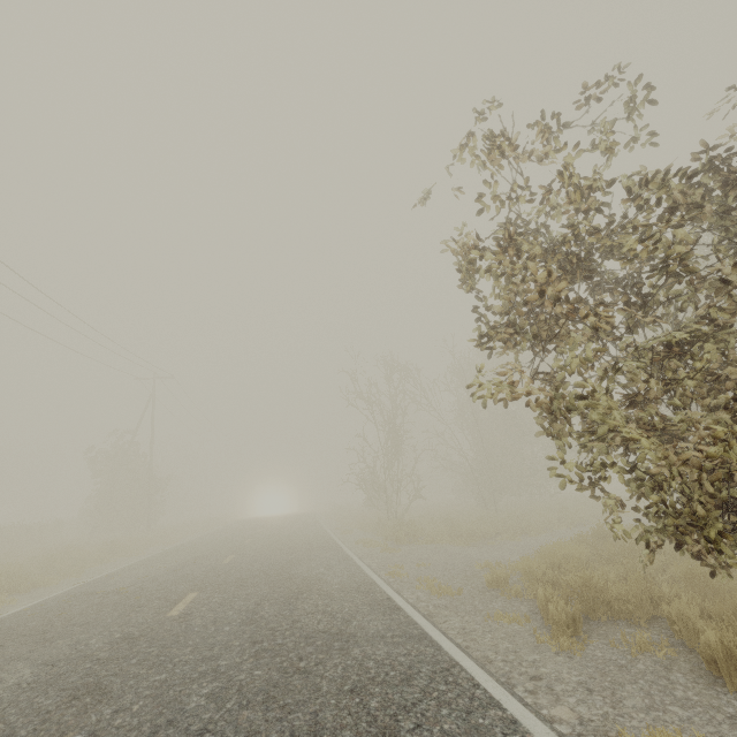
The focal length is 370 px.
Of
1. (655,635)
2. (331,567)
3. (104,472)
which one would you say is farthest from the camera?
(104,472)

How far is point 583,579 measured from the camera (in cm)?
528

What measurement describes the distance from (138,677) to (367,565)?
6.44 metres

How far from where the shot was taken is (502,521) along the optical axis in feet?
53.2

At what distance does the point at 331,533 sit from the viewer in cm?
1728

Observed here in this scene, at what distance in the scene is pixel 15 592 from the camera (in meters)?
10.1

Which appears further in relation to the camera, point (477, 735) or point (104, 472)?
point (104, 472)

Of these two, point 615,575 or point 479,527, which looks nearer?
point 615,575

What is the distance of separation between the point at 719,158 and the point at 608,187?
3.83 feet

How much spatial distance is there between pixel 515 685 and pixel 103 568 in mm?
15205

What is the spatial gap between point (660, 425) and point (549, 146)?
2.74 m

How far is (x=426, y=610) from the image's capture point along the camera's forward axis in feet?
19.4

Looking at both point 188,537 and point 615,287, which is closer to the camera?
point 615,287

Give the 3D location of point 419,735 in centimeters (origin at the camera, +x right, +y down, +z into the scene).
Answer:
(37, 268, 269)

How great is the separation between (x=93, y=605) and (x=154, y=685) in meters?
4.87

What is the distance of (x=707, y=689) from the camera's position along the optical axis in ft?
11.0

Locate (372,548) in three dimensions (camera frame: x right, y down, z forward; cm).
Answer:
(14, 633, 1295)

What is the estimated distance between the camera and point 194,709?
313cm

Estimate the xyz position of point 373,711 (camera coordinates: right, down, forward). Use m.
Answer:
(0.04, 2.80, 3.01)

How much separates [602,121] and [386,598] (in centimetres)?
707

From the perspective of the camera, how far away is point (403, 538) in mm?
13250

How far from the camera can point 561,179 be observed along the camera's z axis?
313cm

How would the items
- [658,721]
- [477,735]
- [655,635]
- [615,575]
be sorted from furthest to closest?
[615,575] > [655,635] > [658,721] > [477,735]
